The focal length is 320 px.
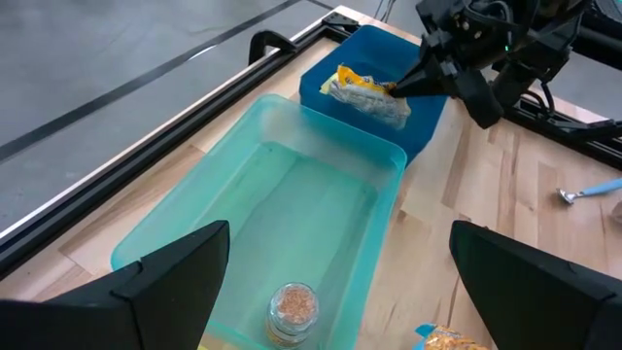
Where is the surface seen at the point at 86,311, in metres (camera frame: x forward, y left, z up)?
(0.048, 0.035, -0.021)

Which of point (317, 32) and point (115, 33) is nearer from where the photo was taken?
point (317, 32)

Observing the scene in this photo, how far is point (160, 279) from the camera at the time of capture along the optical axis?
6.7 cm

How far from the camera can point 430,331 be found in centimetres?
26.5

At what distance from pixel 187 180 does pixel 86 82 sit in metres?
1.865

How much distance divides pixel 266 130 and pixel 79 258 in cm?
24.2

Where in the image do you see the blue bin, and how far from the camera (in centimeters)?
[374, 58], 59.8 centimeters

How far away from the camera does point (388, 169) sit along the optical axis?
38.1cm

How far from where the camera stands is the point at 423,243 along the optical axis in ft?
1.201

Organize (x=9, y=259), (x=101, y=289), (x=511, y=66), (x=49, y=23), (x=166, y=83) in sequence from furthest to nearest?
(x=49, y=23), (x=166, y=83), (x=511, y=66), (x=9, y=259), (x=101, y=289)

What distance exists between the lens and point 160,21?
2.197 meters

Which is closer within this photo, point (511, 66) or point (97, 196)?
point (97, 196)

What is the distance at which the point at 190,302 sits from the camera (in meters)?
0.080

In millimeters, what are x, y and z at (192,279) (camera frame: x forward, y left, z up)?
(80, 31, -26)

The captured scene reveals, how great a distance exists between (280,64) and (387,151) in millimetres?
266

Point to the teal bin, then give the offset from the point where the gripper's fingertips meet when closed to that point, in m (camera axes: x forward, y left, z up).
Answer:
(282, 219), offset (0.240, 0.045, -0.027)

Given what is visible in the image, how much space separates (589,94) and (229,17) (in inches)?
90.77

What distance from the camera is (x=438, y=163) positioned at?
46.2 cm

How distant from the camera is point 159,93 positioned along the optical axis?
5.656 feet
